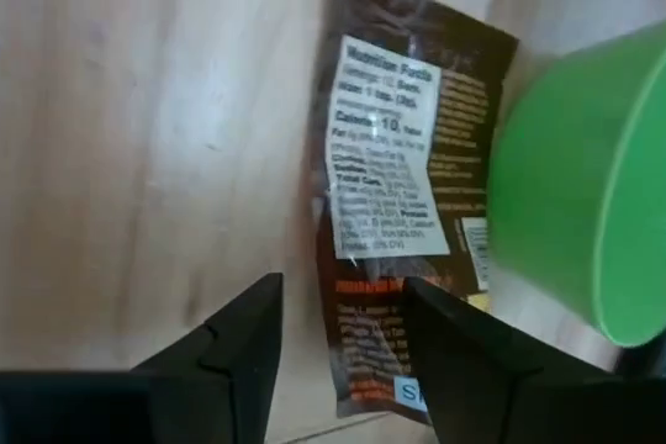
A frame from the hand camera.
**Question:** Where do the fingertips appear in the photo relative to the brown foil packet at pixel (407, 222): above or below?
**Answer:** In the photo, the fingertips are below the brown foil packet at pixel (407, 222).

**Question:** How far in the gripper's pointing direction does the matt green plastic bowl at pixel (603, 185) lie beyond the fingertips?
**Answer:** Looks like 0.012 metres.

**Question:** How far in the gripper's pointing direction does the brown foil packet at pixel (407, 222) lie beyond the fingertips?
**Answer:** Looks like 0.016 metres.

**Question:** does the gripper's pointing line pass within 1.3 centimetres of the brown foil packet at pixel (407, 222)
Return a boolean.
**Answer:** False

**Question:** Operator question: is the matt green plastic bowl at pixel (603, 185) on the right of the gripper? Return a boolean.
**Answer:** True

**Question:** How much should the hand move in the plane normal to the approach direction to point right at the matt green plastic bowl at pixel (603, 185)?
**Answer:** Go 0.072 metres right and 0.027 metres up.

